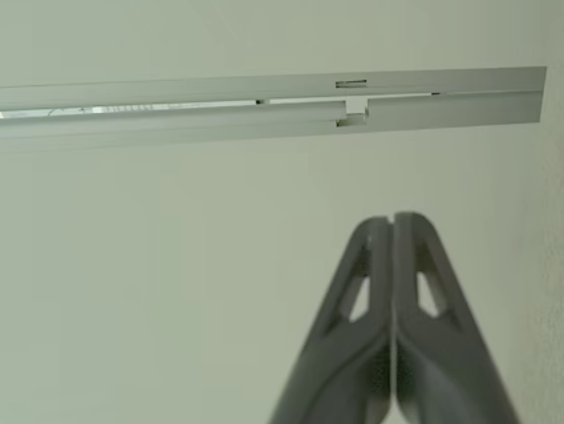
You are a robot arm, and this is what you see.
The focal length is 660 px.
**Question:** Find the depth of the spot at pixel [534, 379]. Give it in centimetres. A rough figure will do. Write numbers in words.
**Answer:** forty-three centimetres

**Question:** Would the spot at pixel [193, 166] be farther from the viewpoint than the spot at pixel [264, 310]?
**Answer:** no

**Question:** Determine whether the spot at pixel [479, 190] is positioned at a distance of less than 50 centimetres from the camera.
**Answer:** no

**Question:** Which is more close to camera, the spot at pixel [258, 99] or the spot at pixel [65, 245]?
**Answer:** the spot at pixel [258, 99]

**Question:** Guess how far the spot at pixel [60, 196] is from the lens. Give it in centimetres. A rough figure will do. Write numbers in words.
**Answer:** eighty-three centimetres

